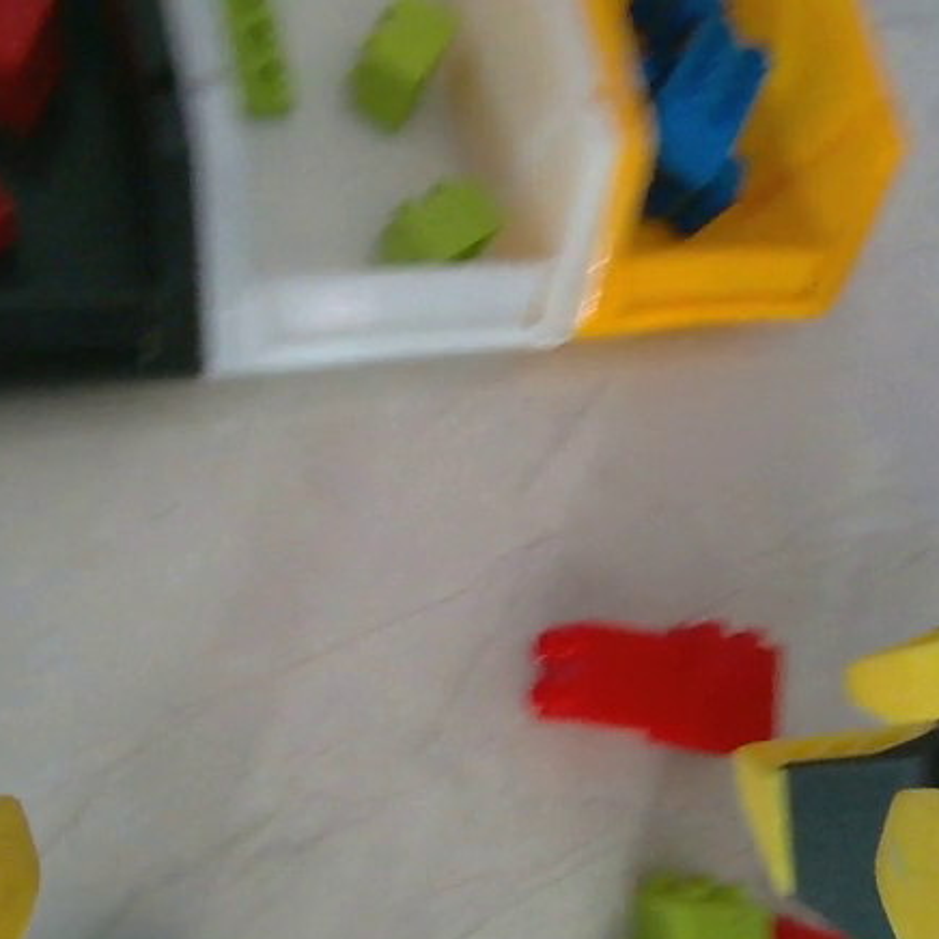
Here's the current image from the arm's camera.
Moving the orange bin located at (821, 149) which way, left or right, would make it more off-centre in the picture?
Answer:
Right
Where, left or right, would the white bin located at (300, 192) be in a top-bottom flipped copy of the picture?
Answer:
Left
